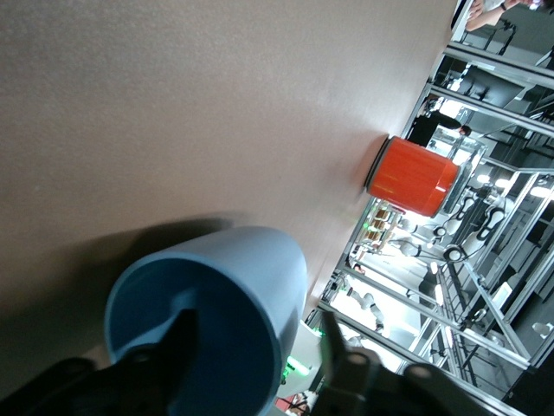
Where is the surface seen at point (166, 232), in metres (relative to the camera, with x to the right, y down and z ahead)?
(-0.053, 0.010, 0.158)

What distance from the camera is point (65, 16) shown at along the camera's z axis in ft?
0.257

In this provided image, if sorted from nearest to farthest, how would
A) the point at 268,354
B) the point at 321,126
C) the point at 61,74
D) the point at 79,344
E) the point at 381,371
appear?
the point at 61,74, the point at 381,371, the point at 79,344, the point at 268,354, the point at 321,126

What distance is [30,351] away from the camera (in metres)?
0.115

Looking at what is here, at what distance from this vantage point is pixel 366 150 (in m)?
0.683

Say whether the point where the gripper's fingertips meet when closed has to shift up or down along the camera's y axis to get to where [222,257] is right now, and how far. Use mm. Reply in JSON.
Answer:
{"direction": "up", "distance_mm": 44}

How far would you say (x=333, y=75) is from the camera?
275 millimetres

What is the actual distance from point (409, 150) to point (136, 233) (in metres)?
0.891

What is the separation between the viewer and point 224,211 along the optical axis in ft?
0.675

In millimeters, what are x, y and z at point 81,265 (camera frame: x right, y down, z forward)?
(-70, 19, 118)

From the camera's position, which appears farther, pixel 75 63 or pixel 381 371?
pixel 381 371

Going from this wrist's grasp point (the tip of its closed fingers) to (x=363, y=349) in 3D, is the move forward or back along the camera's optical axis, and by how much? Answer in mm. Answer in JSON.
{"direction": "back", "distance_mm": 36}

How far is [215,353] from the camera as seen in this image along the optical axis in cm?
17.7

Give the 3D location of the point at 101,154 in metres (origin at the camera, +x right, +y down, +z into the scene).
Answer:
(-0.056, -0.018, 0.105)

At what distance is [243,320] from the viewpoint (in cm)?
18.5

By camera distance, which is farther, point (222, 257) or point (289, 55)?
point (289, 55)

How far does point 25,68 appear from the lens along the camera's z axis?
7.6 centimetres

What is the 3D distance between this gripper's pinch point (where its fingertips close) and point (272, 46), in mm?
145

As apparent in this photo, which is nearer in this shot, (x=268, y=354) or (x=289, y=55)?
(x=268, y=354)

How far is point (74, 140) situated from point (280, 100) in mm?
135

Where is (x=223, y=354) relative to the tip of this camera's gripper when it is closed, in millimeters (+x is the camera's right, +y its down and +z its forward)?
(-19, 13, 11)

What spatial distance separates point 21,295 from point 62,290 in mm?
15

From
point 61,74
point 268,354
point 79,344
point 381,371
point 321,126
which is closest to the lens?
point 61,74

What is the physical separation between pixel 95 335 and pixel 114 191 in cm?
7.0

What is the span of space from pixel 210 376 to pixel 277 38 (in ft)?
0.564

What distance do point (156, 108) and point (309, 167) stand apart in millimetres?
234

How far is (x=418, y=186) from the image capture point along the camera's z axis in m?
0.887
